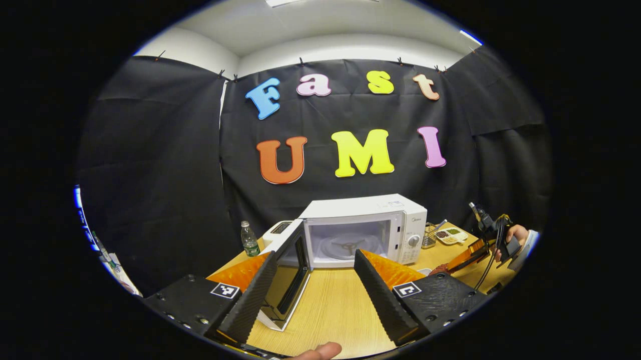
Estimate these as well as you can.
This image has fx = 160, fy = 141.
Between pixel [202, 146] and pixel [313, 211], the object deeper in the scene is pixel [202, 146].
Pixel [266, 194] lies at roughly 35.3 in from the camera.
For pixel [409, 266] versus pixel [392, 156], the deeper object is pixel [392, 156].
